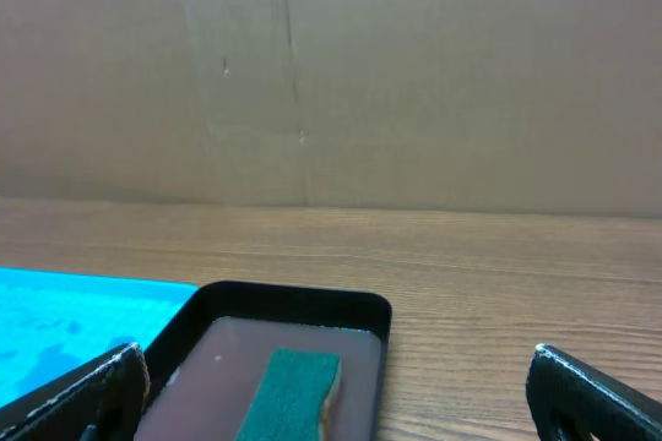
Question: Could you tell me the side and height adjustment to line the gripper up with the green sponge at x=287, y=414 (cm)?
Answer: 3.2 centimeters left, then 15.2 centimeters down

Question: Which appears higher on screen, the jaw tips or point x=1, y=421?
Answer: The jaw tips

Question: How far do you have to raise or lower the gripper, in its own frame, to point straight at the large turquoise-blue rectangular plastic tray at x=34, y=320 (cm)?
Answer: 19.3 centimeters down

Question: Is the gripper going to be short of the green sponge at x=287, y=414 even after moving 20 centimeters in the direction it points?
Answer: No

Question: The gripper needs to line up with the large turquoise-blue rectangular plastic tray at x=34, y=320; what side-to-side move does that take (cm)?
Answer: 31.1 centimeters left

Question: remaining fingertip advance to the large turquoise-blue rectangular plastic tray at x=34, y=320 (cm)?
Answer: 25.2 centimeters

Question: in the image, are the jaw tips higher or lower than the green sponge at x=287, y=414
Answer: Higher

